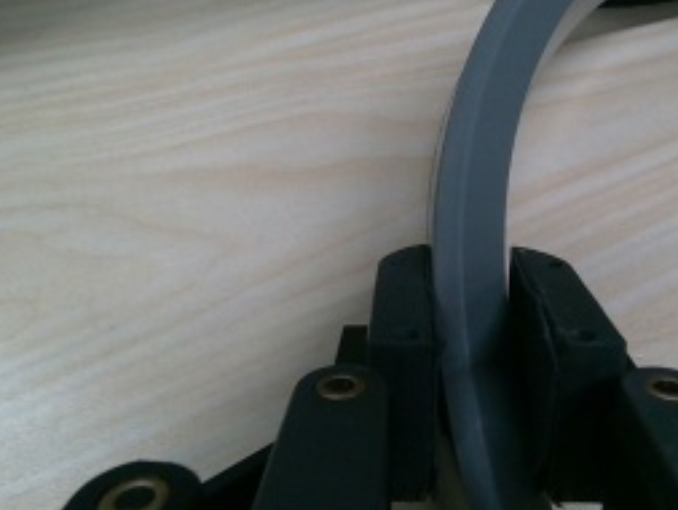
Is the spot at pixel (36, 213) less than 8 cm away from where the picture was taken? No
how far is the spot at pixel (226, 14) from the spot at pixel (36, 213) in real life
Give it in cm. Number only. 7.8
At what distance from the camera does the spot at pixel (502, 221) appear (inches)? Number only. 3.6
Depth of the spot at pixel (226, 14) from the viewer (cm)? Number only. 17.3
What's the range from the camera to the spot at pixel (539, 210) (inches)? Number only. 5.2
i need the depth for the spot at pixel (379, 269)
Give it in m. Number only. 0.094
